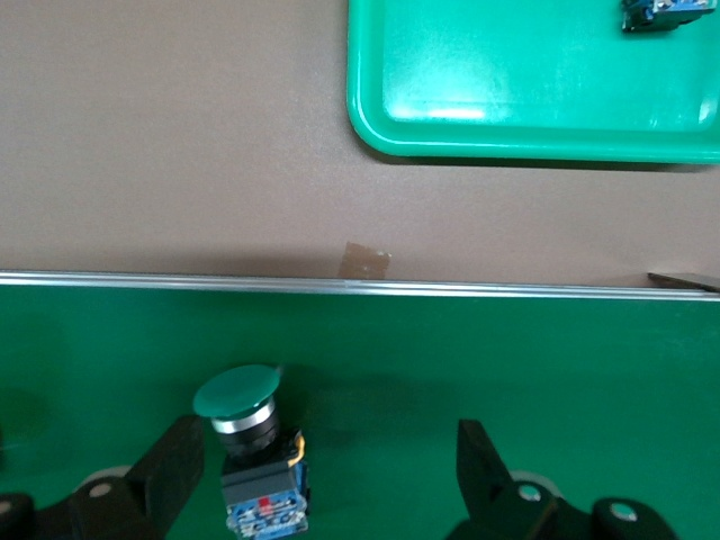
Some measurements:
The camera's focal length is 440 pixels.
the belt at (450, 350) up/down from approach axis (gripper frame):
1.4 centimeters up
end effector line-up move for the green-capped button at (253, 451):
3.7 centimeters to the left, 2.2 centimeters down
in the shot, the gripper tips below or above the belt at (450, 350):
below
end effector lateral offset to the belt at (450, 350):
5.5 centimeters to the right
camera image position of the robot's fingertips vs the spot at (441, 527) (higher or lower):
higher
